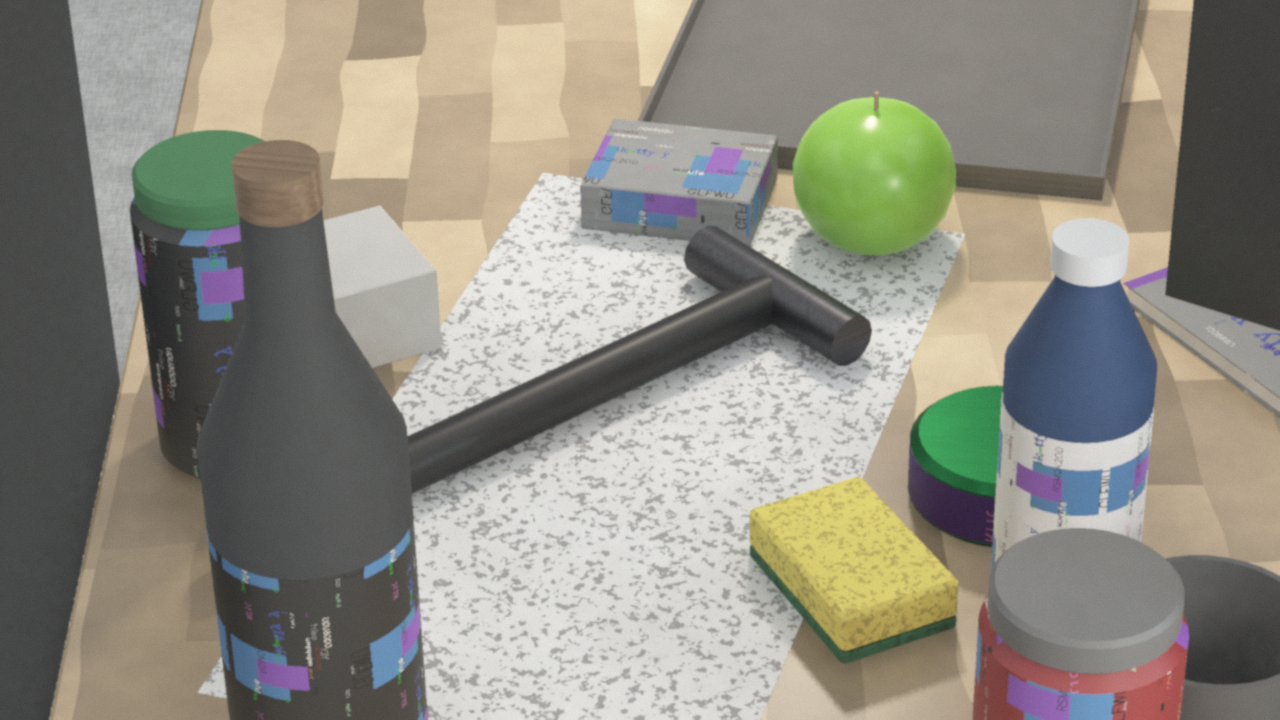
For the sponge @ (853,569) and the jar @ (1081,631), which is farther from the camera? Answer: sponge
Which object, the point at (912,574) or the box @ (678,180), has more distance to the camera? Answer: box @ (678,180)
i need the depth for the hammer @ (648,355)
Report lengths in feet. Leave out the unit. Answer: 4.7
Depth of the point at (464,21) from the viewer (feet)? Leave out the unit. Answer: 5.8
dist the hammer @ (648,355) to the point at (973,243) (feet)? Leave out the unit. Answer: 0.7
